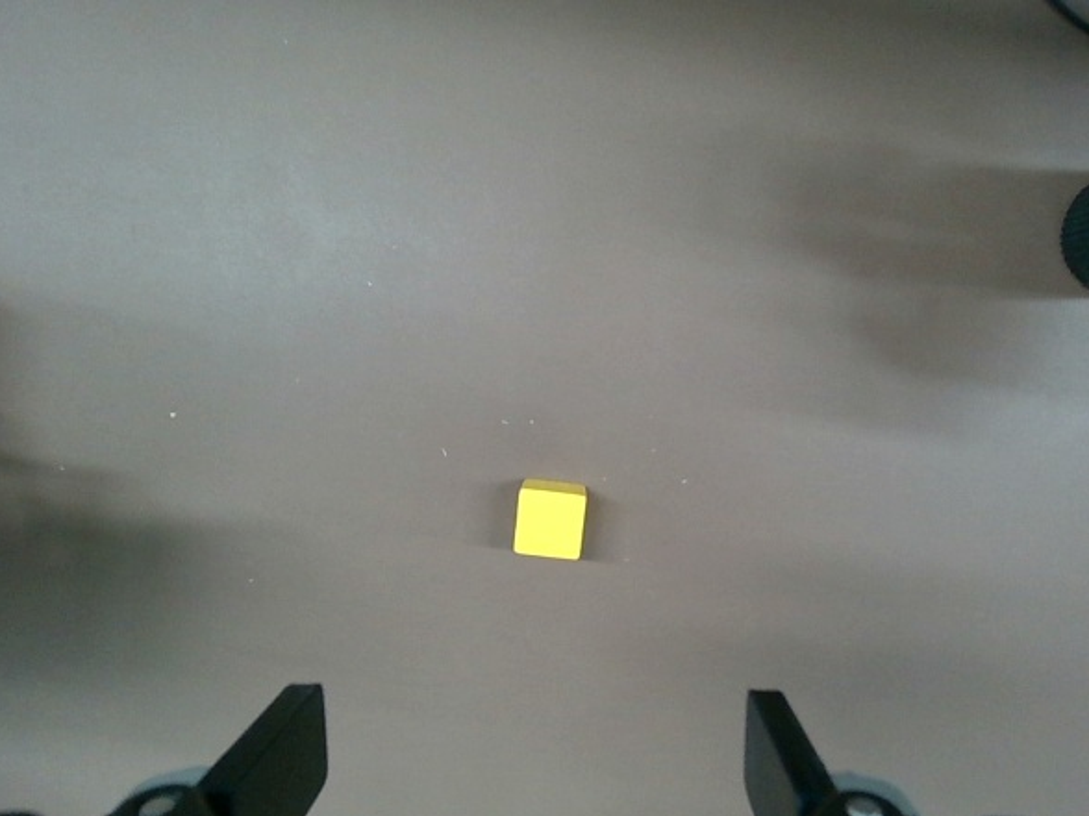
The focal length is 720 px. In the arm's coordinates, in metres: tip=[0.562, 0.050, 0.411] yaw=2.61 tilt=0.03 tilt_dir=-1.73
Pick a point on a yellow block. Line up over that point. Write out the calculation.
Yellow block: at (552, 520)
Where the gripper would land: (577, 476)
Gap right in the picture ≈ -0.016 m
Gap up in the picture ≈ -0.024 m
Picture right, in the arm's axes = (cos(yaw), sin(yaw)) = (cos(2.61), sin(2.61)) = (-0.862, 0.507)
Picture up, in the arm's axes = (-sin(yaw), cos(yaw)) = (-0.507, -0.862)
Move = gap right · picture right + gap up · picture up = -0.016 · (-0.862, 0.507) + (-0.024) · (-0.507, -0.862) = (0.026, 0.013) m
Target = tip + move = (0.562, 0.050) + (0.026, 0.013) = (0.588, 0.063) m
Length of the move = √(0.026² + 0.013²) = 0.029 m
Lined up already (within 0.02 m)? 0.029 ≥ 0.02, so no
